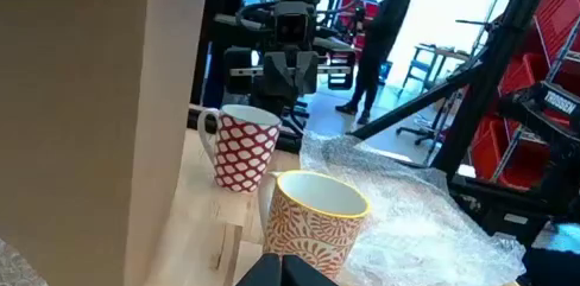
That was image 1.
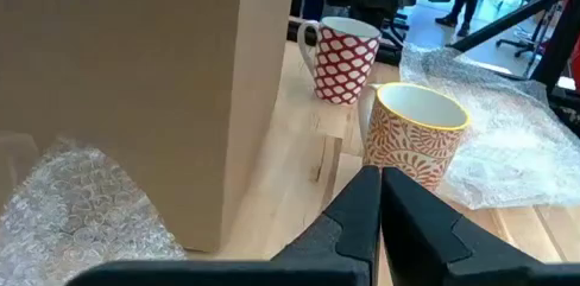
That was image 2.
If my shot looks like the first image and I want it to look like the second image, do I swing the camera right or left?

left

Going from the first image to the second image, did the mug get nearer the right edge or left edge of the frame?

right edge

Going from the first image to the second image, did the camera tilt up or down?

down

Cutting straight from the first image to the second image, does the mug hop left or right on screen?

right

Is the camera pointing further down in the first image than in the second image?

no

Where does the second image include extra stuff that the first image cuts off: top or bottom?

bottom

